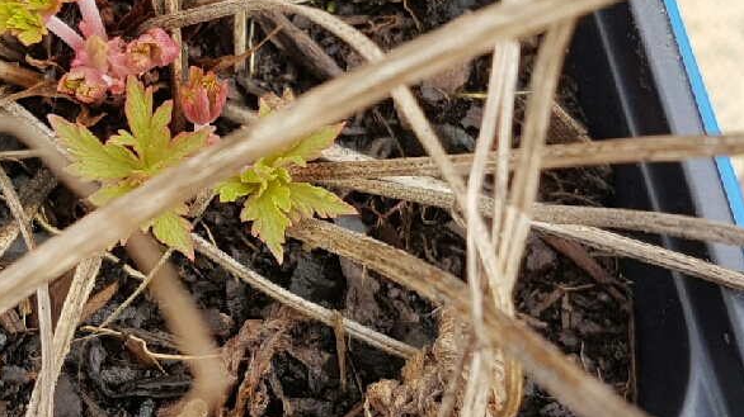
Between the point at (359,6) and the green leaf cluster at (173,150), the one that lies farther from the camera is the point at (359,6).
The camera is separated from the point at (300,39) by 0.160 metres.
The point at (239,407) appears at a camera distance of 0.151 metres.
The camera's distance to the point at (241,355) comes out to 0.152 metres.
